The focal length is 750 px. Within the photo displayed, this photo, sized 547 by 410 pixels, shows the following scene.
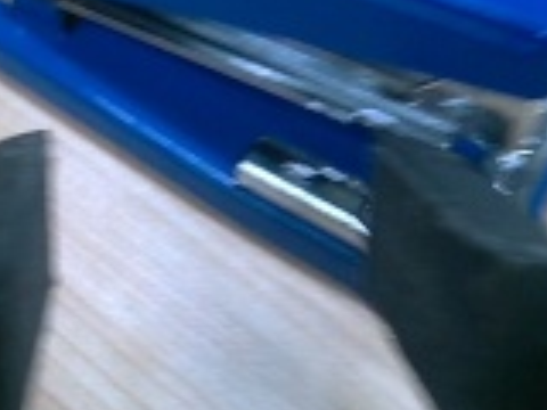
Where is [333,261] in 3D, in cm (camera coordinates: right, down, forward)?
(1.0, 1.0, 14.1)

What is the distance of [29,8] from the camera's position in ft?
0.558

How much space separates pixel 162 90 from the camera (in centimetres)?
15.7

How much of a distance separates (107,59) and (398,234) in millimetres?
94

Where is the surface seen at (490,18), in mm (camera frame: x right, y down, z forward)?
(30, -26, 108)

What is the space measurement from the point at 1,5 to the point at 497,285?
145 millimetres

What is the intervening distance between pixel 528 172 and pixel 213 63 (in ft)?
0.204

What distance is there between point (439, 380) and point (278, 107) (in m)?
0.076

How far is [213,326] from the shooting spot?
0.459 feet

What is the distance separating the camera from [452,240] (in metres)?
0.080

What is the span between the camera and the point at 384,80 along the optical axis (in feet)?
0.456

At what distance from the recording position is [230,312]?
5.58 inches

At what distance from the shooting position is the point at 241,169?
14.3 centimetres

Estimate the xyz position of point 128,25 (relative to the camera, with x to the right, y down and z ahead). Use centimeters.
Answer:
(-3.2, -3.9, 15.8)

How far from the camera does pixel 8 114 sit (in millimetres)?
169

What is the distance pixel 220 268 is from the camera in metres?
0.147

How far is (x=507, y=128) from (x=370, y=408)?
0.170 ft

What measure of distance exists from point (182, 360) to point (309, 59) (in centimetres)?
6.2
